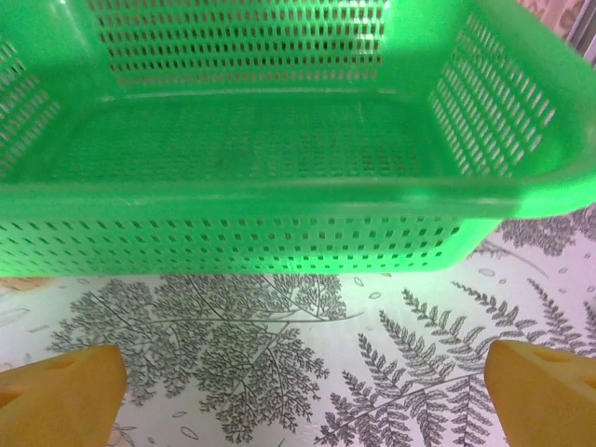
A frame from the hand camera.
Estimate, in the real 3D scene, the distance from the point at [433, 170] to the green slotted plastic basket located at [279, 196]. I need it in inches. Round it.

Approximately 7 inches

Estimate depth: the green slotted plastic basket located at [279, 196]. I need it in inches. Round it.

Approximately 5 inches

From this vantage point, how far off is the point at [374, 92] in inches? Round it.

Approximately 13 inches

